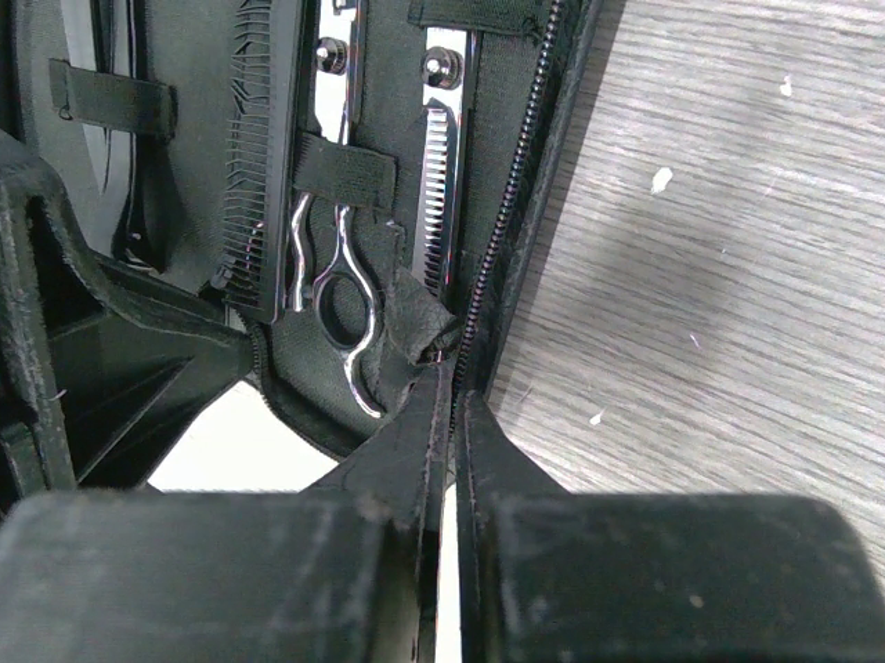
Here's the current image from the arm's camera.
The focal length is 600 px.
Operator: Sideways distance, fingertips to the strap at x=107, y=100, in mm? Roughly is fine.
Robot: Left 108 mm
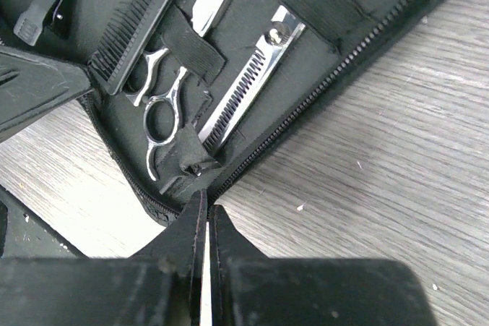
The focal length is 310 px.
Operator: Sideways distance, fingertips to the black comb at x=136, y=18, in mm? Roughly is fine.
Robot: Left 39 mm
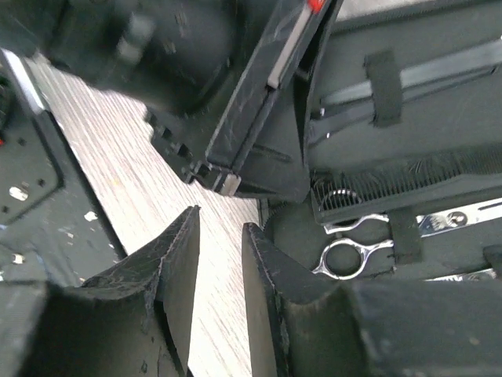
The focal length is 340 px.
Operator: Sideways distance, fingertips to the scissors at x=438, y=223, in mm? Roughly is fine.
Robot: Right 134 mm
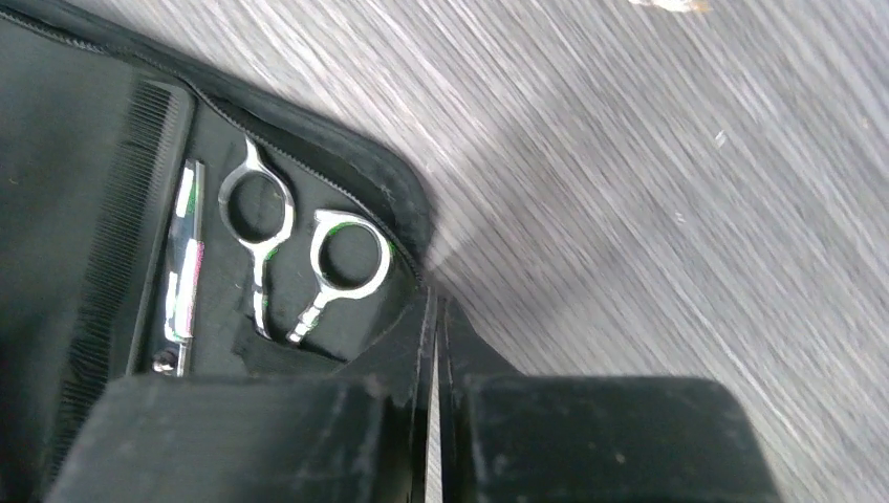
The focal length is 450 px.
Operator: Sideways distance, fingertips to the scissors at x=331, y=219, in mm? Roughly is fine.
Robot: Left 35 mm
